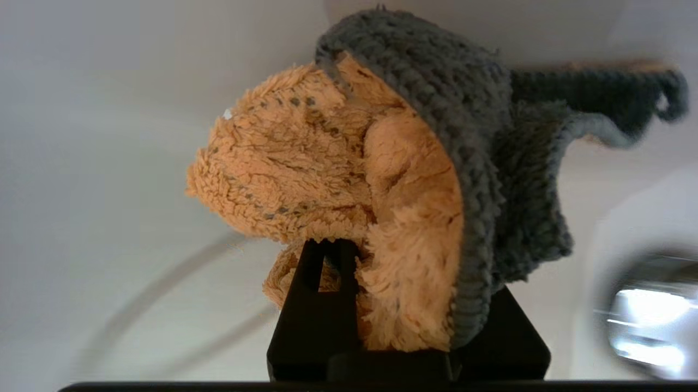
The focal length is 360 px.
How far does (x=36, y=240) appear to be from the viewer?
12.6cm

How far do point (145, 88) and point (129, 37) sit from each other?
17 millimetres

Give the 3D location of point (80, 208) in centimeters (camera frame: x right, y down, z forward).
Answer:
(-10.3, 0.3, 13.4)

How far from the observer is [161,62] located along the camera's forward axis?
12.2 centimetres

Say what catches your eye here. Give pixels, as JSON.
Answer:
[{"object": "towel", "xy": [381, 179]}]

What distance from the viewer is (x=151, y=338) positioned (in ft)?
0.50

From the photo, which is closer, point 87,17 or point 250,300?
point 87,17

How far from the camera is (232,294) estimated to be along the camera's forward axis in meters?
0.16

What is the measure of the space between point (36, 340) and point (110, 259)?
36mm

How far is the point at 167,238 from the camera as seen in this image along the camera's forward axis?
143 millimetres

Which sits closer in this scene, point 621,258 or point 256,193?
point 256,193

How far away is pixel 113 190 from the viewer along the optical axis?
134 mm

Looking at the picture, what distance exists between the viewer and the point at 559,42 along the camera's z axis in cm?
13.0

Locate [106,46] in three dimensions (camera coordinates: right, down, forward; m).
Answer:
(-0.083, -0.053, 0.119)

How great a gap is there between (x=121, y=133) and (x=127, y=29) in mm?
36

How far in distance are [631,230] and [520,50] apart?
10.2 cm

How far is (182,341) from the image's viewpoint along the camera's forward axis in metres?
0.16
